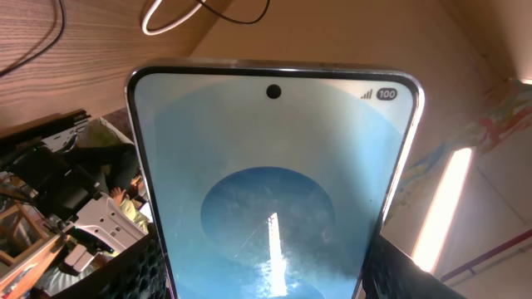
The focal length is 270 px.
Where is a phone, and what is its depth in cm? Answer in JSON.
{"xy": [272, 141], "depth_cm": 7.2}
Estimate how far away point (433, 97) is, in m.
0.815
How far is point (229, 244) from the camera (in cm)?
8.7
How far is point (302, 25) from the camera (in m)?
0.789
